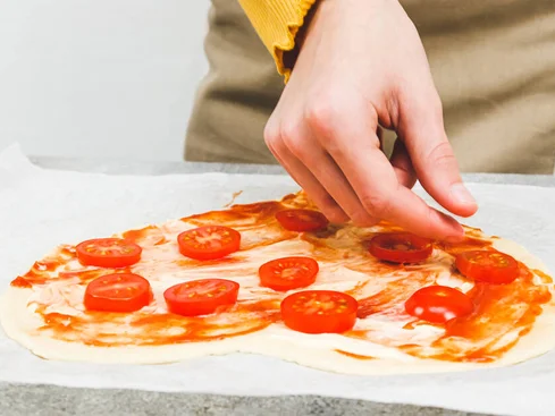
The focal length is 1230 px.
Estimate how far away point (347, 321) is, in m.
0.573
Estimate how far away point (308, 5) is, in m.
0.637
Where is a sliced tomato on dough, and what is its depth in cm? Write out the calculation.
Location: (319, 312)
Edge pixels: (280, 311), (355, 312)
Apparent size = sqrt((355 - 280)**2 + (312 - 311)**2) = 75 px
Physical size ~ 3.5 cm
Distance from the camera = focal length * physical size / apparent size = 1230 * 3.5 / 75 = 57.4 cm
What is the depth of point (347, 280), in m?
0.628
